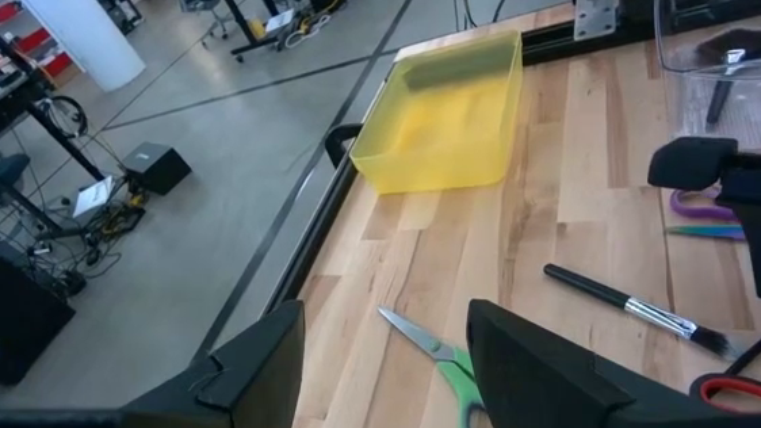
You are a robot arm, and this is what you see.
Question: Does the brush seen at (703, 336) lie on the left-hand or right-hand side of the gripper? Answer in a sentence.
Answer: That's right.

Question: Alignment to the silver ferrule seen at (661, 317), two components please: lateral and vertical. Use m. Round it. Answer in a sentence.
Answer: The offset is 0.22 m right and 0.11 m down.

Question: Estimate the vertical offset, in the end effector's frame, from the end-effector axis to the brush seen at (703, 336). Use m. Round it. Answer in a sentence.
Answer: Go 0.11 m down.

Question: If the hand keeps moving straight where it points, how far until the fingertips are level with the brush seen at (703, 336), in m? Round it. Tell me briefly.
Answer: Close to 0.16 m.

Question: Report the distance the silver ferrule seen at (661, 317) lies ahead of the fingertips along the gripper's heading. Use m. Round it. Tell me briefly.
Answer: Approx. 0.19 m.

